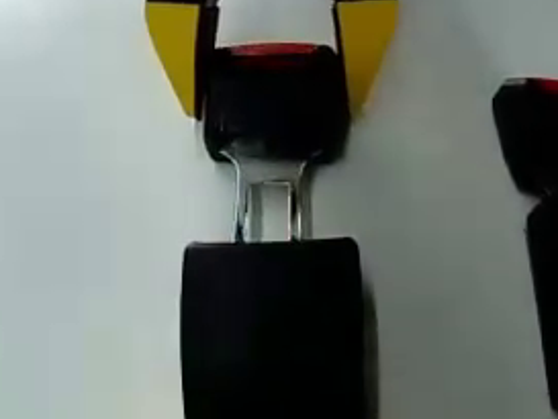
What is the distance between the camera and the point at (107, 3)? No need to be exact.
22 cm
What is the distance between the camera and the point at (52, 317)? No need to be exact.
14 cm
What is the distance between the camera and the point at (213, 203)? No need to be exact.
16 cm
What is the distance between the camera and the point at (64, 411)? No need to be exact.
13 cm
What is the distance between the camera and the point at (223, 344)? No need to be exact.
11 cm
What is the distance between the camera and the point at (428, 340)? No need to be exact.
13 cm
